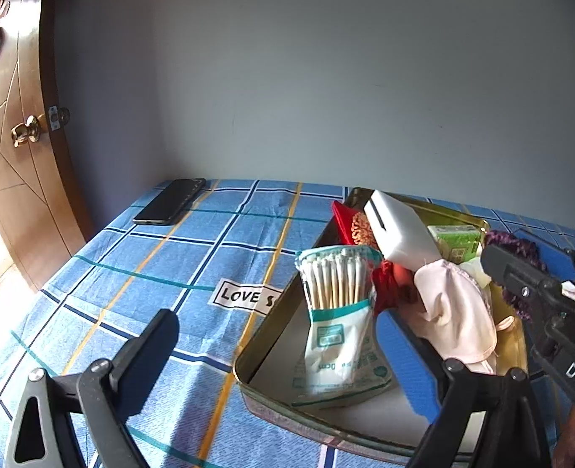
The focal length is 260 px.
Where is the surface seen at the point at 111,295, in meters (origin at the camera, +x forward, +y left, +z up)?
(0.229, 0.193, -0.067)

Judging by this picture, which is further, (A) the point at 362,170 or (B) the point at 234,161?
(B) the point at 234,161

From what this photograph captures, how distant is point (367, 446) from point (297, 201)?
1.130ft

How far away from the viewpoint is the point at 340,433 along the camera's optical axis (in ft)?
0.319

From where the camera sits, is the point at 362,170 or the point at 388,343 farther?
the point at 362,170

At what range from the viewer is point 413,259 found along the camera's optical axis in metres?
0.202

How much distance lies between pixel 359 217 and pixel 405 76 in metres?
0.275

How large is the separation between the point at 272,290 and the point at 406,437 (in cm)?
17.8

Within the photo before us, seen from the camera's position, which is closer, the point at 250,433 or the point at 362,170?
the point at 250,433

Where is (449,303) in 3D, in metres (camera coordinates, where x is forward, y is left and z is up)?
(0.168, -0.128, -0.054)

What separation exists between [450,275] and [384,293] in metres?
0.060

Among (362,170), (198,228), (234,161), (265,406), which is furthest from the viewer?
(234,161)

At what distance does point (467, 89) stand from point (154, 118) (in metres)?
0.585

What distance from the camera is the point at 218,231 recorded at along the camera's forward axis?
333 mm

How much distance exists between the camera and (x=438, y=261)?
191 mm

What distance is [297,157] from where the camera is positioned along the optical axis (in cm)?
43.7

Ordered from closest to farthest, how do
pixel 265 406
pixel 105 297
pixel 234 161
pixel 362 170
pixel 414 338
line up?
pixel 414 338 < pixel 265 406 < pixel 105 297 < pixel 362 170 < pixel 234 161

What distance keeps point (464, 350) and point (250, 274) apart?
0.720 feet

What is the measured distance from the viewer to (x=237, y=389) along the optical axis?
6.29 inches

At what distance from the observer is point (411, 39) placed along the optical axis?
28.5 cm

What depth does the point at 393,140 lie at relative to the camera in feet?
1.272

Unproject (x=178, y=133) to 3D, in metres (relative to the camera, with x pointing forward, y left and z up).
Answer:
(0.445, 0.211, 0.199)

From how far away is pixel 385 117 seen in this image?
370mm
